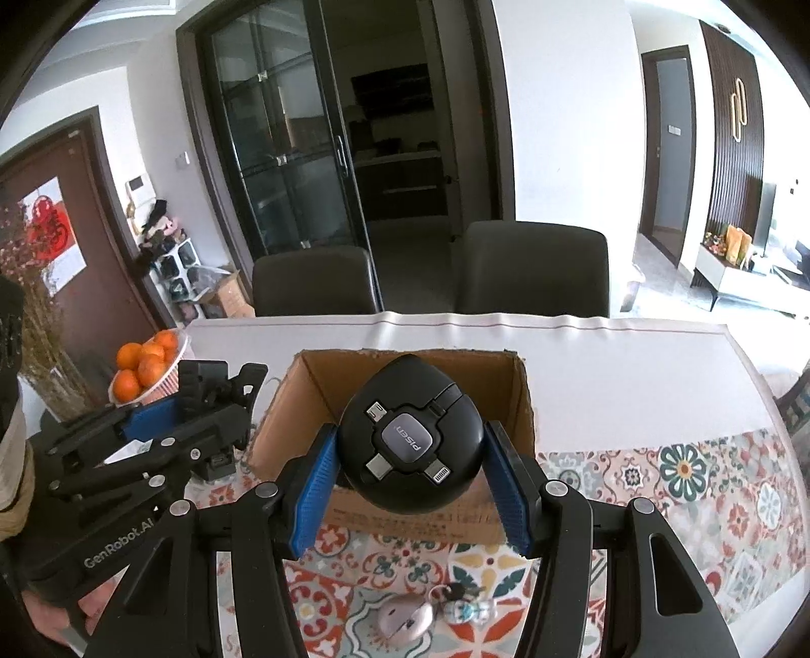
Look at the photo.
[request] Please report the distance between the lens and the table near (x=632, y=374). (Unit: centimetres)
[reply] 41.3 centimetres.
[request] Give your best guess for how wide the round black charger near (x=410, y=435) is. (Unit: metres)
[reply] 0.051 metres.
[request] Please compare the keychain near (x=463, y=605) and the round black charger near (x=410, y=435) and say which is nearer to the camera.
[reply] The round black charger.
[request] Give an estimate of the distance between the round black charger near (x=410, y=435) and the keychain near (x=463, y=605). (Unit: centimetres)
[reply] 24.7 centimetres.
